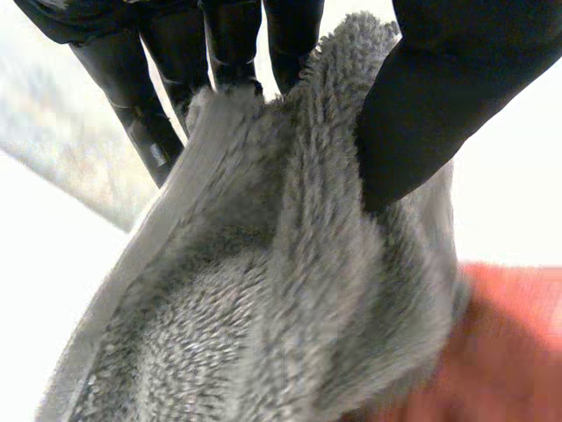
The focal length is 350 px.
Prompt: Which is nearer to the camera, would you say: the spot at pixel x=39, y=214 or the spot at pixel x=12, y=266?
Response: the spot at pixel x=12, y=266

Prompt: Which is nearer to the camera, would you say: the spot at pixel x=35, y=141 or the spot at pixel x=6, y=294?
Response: the spot at pixel x=6, y=294

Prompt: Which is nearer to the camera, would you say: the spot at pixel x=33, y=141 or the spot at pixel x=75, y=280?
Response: the spot at pixel x=75, y=280

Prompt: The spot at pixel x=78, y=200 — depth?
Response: 517 mm

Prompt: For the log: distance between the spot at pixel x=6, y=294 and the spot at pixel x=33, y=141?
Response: 258 mm

